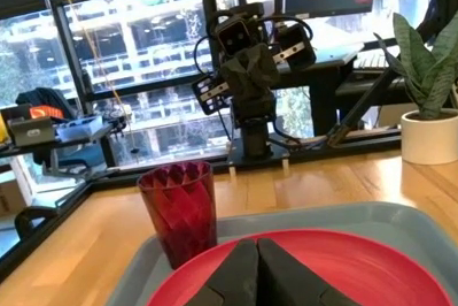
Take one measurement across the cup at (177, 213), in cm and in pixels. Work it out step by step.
True size ~ 8.0 cm
Edge pixels: (152, 224), (213, 199)
Apparent size = sqrt((213 - 152)**2 + (224 - 199)**2) = 66 px
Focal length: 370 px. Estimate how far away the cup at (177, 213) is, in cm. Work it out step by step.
Distance from the camera = focal length * true size / apparent size = 370 * 8.0 / 66 = 44.8 cm
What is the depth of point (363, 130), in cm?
82.9
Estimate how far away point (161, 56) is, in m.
3.303
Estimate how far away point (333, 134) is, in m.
0.761
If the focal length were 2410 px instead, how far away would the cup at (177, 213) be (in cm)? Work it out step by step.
Distance from the camera = focal length * true size / apparent size = 2410 * 8.0 / 66 = 292.1 cm
